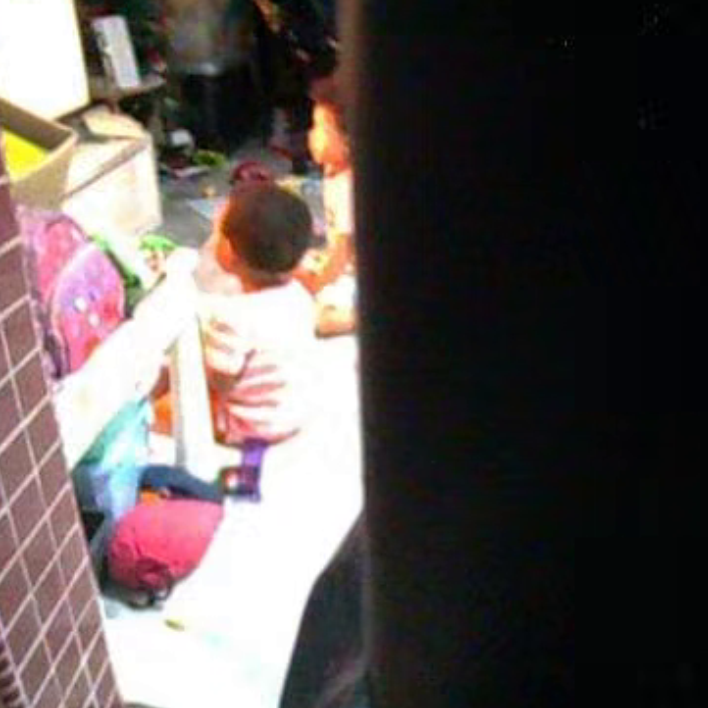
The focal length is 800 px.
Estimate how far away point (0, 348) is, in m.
0.64
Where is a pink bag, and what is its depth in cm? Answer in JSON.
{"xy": [77, 281], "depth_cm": 89.7}
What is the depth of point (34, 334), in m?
0.69
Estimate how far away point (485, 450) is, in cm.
6.4
